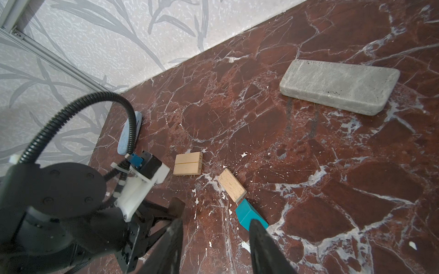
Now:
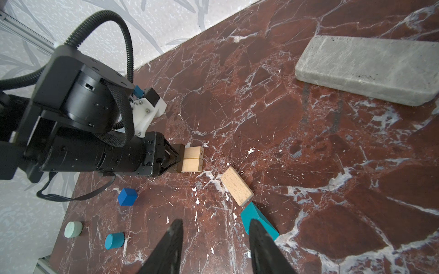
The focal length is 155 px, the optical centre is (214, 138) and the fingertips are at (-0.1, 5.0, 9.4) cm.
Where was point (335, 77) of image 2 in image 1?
[310, 92]
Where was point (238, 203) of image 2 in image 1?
[233, 199]
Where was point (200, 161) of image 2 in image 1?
[200, 164]
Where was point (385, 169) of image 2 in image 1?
[351, 166]
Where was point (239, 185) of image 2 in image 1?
[234, 184]
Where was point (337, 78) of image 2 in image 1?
[312, 93]
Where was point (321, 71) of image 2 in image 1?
[300, 87]
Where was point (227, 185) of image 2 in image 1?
[223, 185]
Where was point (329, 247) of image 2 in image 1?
[309, 232]
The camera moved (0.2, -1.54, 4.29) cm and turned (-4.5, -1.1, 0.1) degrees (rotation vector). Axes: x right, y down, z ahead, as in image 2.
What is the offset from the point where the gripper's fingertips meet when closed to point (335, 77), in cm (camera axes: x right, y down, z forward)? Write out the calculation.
Same point in image 1: (310, 92)
Lens distortion: small
With the camera's turn undone = (310, 92) rotated by (4.5, 1.1, -0.1) degrees = (317, 78)
Parallax in x = 317 - 335 = -18 px
Pixels from centre = 317 - 214 = 103 px
Depth = (focal length × move right - pixels from centre × move ahead) / parallax = (155 × 0.2 - 103 × 4.29) / (-18) = (31 - 441.87) / (-18) = -410.87 / (-18) = 22.8 cm
Right of the camera ≈ 17.9 cm
Down from the camera ≈ -8.4 cm
From the fingertips = (right, down, depth) - fingertips = (17.9, -8.4, 22.8) - (-0.1, 5.0, 9.4) = (18.0, -13.4, 13.4) cm
Between the fingers? no
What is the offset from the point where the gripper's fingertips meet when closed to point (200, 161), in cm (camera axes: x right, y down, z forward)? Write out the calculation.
Same point in image 1: (200, 164)
Lens distortion: small
With the camera's turn undone = (200, 164) rotated by (4.5, 1.1, -0.1) degrees = (203, 152)
Parallax in y = 152 - 161 = -9 px, too small to triangulate
Estimated depth ≈ 33.1 cm
Right of the camera ≈ -2.8 cm
Down from the camera ≈ 4.6 cm
From the fingertips = (right, down, depth) - fingertips = (-2.8, 4.6, 33.1) - (-0.1, 5.0, 9.4) = (-2.7, -0.4, 23.7) cm
Between the fingers? no
